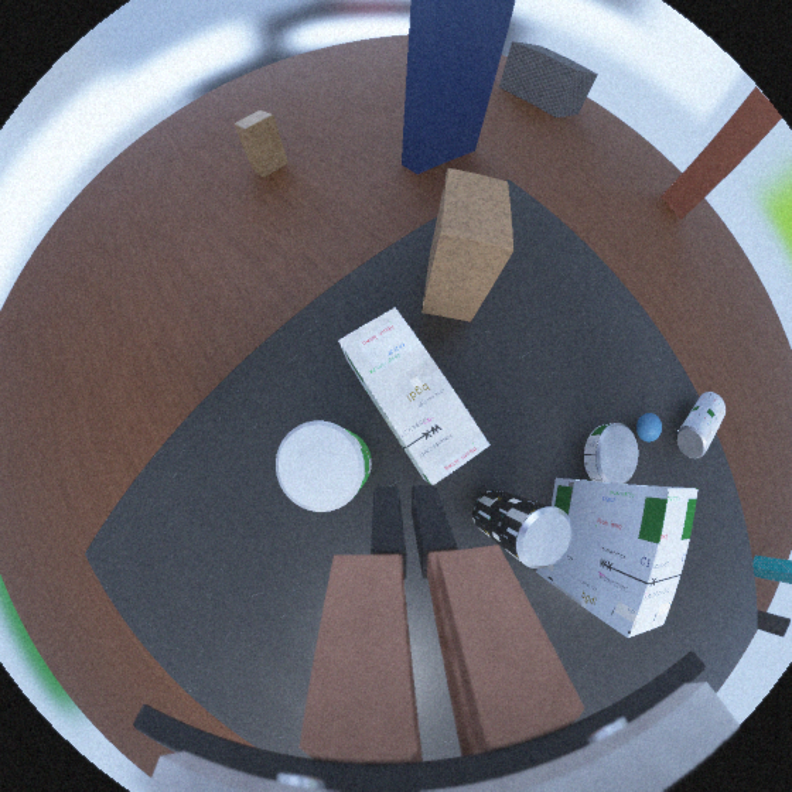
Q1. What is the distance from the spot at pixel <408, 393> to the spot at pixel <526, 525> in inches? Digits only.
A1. 6.1

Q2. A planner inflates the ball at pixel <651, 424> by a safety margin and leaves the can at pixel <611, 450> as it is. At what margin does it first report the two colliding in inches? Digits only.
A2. 1.0

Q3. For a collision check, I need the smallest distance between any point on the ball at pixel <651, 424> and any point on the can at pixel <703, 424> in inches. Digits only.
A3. 2.8

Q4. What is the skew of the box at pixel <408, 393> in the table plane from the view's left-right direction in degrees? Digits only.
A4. 57

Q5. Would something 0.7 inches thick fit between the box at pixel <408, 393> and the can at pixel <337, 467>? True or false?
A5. true

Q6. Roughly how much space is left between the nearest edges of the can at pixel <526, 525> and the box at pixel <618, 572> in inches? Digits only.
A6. 2.2

